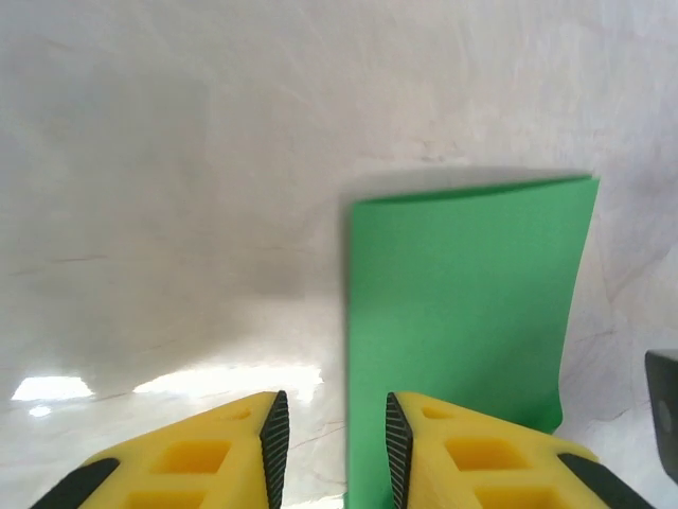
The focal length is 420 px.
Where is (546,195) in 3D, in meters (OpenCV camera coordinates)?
(0.071, -0.020, 0.139)

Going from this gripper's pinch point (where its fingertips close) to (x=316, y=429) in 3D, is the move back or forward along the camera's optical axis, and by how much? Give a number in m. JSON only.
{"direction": "forward", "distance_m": 0.034}

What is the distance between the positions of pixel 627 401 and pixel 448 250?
150 millimetres

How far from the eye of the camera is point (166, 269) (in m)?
0.096

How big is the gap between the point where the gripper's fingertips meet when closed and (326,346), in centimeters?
2.9

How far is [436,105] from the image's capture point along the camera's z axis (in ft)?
0.371

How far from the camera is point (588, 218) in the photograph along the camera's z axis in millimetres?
152

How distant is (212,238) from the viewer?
0.098 meters

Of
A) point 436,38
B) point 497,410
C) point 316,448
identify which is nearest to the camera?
point 436,38

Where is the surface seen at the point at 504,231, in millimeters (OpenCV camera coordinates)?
(56, -8, 136)

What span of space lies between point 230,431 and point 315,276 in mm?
50

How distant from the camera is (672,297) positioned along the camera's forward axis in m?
0.192

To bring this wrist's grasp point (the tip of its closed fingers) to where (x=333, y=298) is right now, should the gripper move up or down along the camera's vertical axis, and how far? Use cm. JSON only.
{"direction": "up", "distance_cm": 2.3}

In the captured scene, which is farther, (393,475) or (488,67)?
(488,67)

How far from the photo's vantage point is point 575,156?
0.141 meters

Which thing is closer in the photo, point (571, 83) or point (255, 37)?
point (255, 37)

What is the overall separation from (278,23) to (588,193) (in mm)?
122

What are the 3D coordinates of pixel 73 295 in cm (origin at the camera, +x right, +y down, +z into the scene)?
(-5.6, 0.9, 8.9)

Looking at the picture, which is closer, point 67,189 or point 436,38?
point 67,189

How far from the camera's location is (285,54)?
9.4 centimetres

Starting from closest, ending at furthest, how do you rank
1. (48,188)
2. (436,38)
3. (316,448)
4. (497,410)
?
(48,188), (436,38), (316,448), (497,410)

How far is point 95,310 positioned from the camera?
92mm

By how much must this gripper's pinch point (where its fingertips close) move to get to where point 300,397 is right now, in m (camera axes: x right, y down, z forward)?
(-0.010, 0.006, 0.028)

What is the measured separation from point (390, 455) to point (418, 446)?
0.031 metres

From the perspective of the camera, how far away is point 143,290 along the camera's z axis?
0.095 m

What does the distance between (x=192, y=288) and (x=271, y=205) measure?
1.09 inches

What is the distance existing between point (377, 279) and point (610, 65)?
10.6cm
